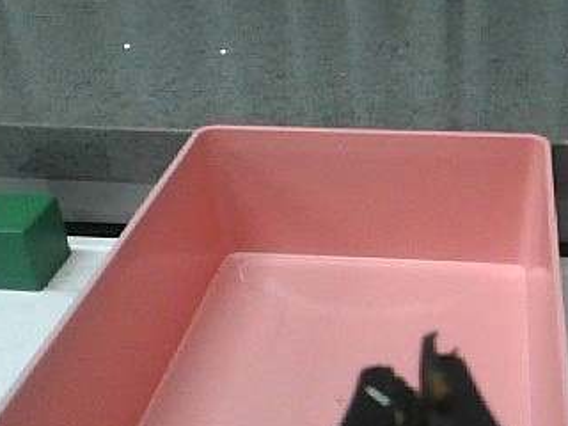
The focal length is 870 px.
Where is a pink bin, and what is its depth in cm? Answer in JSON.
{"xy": [291, 260], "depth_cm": 63.0}
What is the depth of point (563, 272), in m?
0.618
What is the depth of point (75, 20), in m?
0.811
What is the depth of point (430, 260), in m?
0.625
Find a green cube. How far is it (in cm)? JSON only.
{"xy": [16, 247], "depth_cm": 59.2}
